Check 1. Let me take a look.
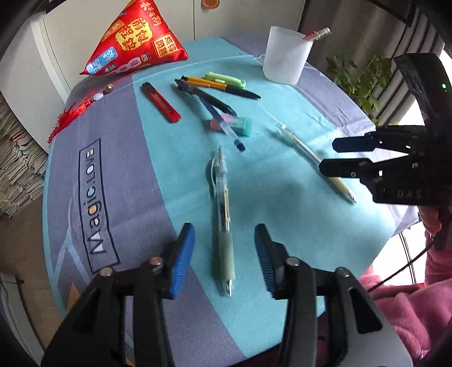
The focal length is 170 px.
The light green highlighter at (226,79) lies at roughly 9.1 inches from the camera.
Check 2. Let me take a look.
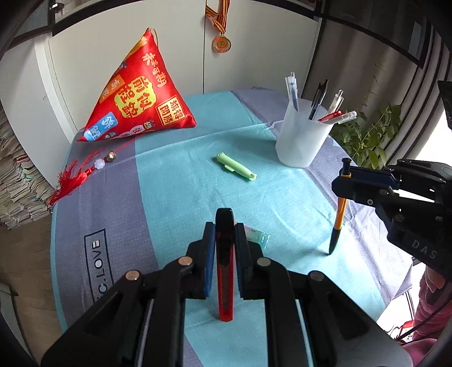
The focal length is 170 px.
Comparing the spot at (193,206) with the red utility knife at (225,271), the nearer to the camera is the red utility knife at (225,271).
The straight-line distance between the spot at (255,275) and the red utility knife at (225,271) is 1.9 inches.
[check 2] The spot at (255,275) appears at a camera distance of 2.9 inches.
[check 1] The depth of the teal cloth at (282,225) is 5.9 inches.
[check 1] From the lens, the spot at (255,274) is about 5.1 inches away.
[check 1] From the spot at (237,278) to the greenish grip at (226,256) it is 0.8 inches.
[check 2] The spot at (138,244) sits 7.0 inches from the camera.
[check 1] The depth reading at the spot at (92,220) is 5.3 inches.
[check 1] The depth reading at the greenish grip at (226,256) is 5.1 inches.
